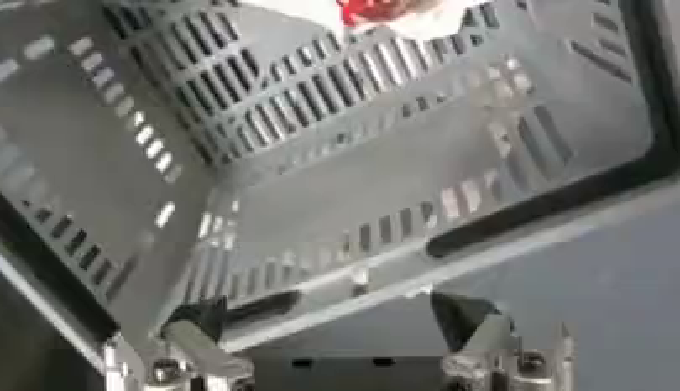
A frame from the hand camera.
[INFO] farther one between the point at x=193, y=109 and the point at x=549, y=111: the point at x=193, y=109
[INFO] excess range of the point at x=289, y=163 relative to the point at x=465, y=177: 156 millimetres
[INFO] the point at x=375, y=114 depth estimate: 534 millimetres
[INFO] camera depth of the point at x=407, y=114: 512 millimetres
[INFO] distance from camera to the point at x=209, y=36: 532 millimetres
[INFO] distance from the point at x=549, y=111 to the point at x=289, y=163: 254 millimetres
